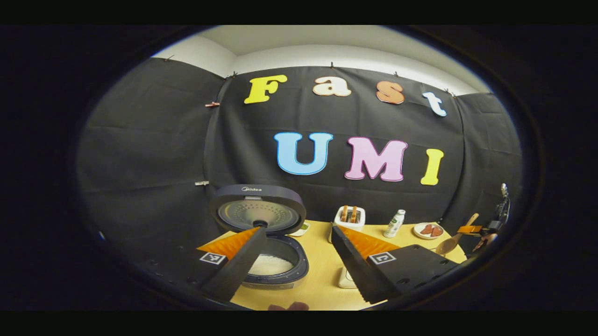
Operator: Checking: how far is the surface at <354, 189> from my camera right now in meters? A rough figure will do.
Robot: 0.78
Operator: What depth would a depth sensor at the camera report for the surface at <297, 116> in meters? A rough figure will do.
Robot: 0.82
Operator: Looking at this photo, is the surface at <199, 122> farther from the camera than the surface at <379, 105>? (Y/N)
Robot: Y
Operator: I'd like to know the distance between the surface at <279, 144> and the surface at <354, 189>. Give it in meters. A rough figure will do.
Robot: 0.52
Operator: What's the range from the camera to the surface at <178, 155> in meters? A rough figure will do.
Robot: 0.73
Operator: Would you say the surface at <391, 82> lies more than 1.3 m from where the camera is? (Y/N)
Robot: N
